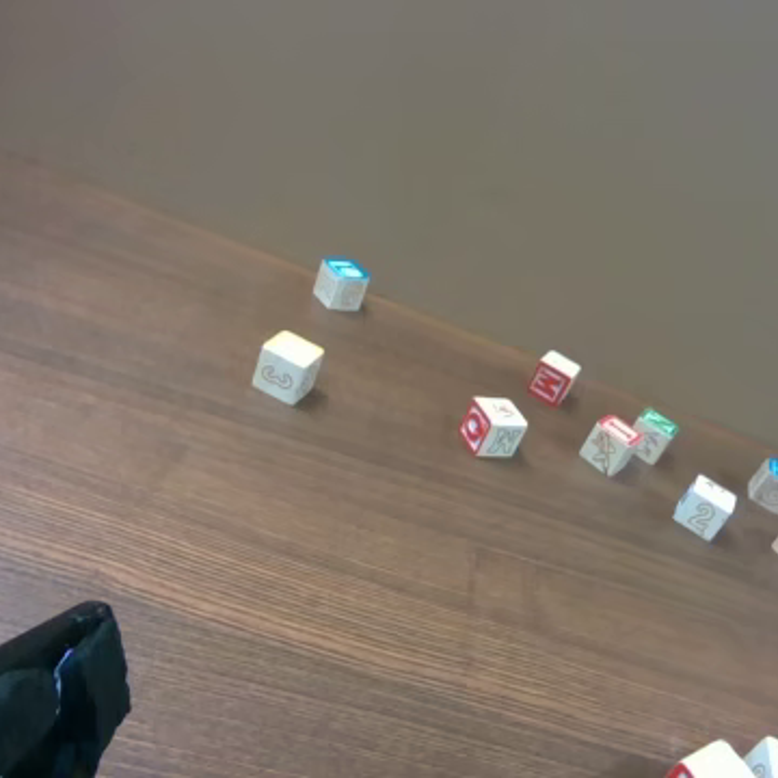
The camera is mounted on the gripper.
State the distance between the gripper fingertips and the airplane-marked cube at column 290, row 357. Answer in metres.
Roughly 0.349 m.
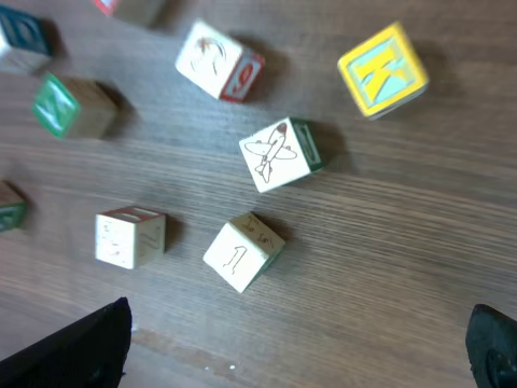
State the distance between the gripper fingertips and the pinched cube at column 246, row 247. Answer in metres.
Roughly 0.103 m.
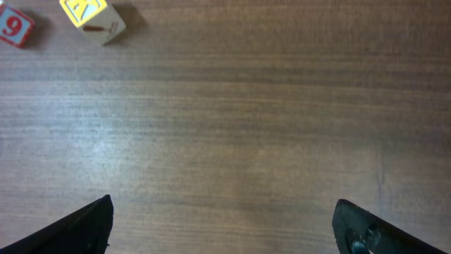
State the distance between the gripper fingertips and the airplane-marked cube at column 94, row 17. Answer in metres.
Roughly 0.173 m.
